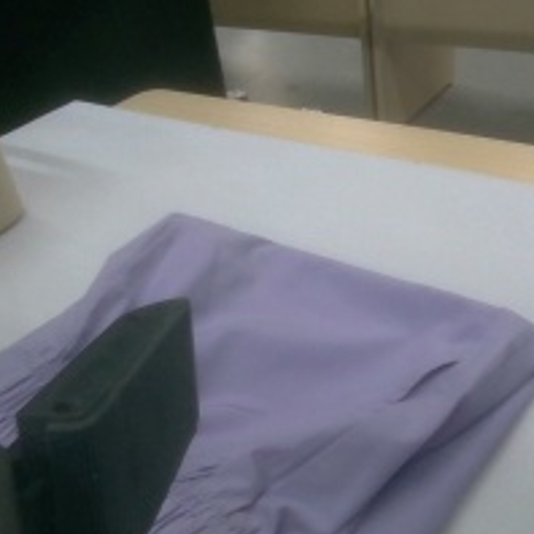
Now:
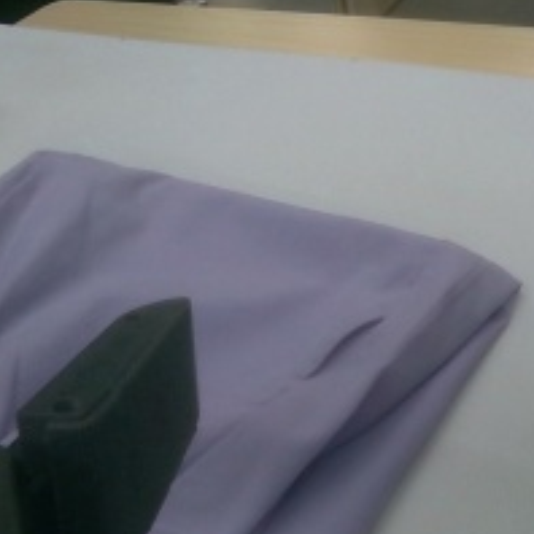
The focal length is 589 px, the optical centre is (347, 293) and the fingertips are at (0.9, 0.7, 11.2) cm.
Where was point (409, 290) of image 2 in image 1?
[477, 343]
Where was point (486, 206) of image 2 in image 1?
[531, 287]
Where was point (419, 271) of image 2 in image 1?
[483, 329]
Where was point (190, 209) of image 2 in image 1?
[294, 268]
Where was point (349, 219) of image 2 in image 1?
[425, 286]
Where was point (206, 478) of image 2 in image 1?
[325, 465]
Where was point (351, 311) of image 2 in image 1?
[430, 355]
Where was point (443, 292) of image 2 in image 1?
[505, 345]
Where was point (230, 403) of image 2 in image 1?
[336, 416]
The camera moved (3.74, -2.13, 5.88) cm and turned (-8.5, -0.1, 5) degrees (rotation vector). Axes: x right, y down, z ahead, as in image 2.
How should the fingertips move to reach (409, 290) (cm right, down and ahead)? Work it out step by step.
Match in image 1: (477, 343)
Lens distortion: small
Corrected for the turn = (477, 343) rotated by (8.5, 0.1, -5) degrees = (478, 244)
Shift in x = 478 - 409 = 69 px
Pixels from centre = 478 - 347 = 131 px
Depth = (focal length * move right - pixels from centre * move ahead) / shift = (589 * 3.74 - 131 * 5.88) / 69 = (2202.86 - 770.28) / 69 = 1432.58 / 69 = 20.8 cm
Right of the camera = (x - centre x) * depth / focal length = (409 - 347) * 20.8 / 589 = 2.2 cm
Down from the camera = (y - centre y) * depth / focal length = (290 - 293) * 20.8 / 589 = -0.1 cm
Offset = (right, down, depth) - fingertips = (2.2, -0.1, 20.8) - (0.9, 0.7, 11.2) = (1.3, -0.8, 9.6) cm
Is that point where the fingertips would close? no
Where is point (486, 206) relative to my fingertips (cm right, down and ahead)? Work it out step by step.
Match in image 1: (531, 287)
Lens distortion: small
Corrected for the turn = (531, 287) rotated by (8.5, 0.1, -5) degrees = (530, 182)
Shift in x = 530 - 486 = 44 px
Pixels from centre = 530 - 347 = 183 px
Depth = (focal length * move right - pixels from centre * move ahead) / shift = (589 * 3.74 - 183 * 5.88) / 44 = (2202.86 - 1076.04) / 44 = 1126.82 / 44 = 25.6 cm
Right of the camera = (x - centre x) * depth / focal length = (486 - 347) * 25.6 / 589 = 6.0 cm
Down from the camera = (y - centre y) * depth / focal length = (206 - 293) * 25.6 / 589 = -3.8 cm
Offset = (right, down, depth) - fingertips = (6.0, -3.8, 25.6) - (0.9, 0.7, 11.2) = (5.1, -4.5, 14.4) cm
Is that point where the fingertips would close? no
